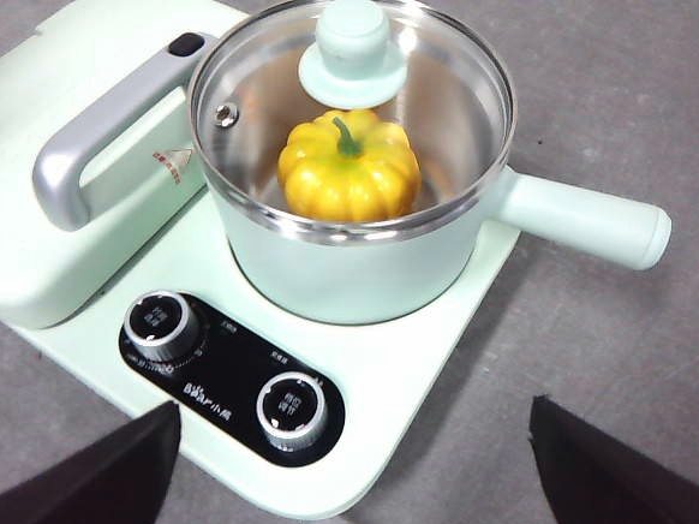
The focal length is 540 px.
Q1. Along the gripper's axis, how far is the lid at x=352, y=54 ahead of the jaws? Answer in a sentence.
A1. Depth-wise, along the approach, the lid at x=352, y=54 lies in front of the fingers by 13.9 cm.

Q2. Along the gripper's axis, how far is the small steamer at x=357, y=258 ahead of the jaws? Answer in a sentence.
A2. Depth-wise, along the approach, the small steamer at x=357, y=258 lies in front of the fingers by 12.5 cm.

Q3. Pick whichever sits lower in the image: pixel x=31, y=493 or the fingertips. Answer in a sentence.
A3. Pixel x=31, y=493 is lower in the image.

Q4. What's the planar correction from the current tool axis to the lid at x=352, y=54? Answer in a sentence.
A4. To line the gripper up with the lid at x=352, y=54 in its own frame, it should move 0.1 cm left and 8.0 cm up.

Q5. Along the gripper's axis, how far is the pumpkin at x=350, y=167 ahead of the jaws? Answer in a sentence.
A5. Depth-wise, along the approach, the pumpkin at x=350, y=167 lies in front of the fingers by 19.0 cm.

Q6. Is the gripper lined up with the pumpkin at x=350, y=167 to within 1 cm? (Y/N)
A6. N.

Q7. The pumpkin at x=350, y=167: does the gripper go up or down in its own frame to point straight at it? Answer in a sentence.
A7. To aim directly at the pumpkin at x=350, y=167, the end effector must shift, in its own frame, up.

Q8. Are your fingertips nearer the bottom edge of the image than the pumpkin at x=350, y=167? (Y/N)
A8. Y.

